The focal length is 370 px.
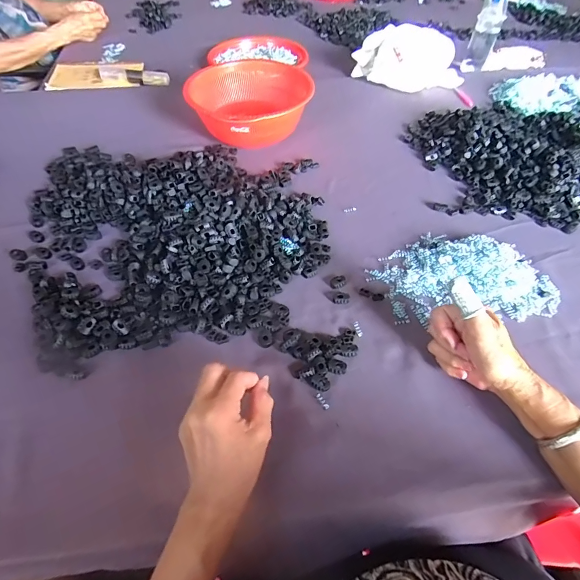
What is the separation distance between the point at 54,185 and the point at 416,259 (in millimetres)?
593

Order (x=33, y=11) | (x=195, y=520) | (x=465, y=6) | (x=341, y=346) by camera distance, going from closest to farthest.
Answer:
(x=195, y=520) → (x=341, y=346) → (x=33, y=11) → (x=465, y=6)

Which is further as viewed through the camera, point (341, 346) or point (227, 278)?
point (227, 278)

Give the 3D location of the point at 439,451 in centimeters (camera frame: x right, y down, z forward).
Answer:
(15.6, 16.9, 39.1)

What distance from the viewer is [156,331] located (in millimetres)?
463

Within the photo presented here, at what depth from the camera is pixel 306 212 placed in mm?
601

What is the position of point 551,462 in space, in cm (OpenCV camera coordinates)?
(26.0, 17.1, 37.0)

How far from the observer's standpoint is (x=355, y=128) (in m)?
0.759

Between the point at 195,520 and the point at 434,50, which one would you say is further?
the point at 434,50

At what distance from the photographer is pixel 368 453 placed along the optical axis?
394 mm

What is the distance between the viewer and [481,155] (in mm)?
671

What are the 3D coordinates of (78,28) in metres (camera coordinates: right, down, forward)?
(-0.599, -0.740, 1.055)

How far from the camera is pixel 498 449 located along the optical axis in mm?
392

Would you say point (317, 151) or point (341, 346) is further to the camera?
point (317, 151)

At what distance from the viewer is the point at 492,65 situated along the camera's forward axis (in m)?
1.005

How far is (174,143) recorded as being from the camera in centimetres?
72.9

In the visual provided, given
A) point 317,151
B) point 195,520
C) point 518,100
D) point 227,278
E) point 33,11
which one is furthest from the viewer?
point 33,11

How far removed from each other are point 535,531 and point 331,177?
1.889 ft

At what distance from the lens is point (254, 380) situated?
36.6 cm

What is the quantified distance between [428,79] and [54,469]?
1010 millimetres

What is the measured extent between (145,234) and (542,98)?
34.61 inches

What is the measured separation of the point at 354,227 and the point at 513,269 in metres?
0.231

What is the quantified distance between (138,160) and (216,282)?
1.144ft
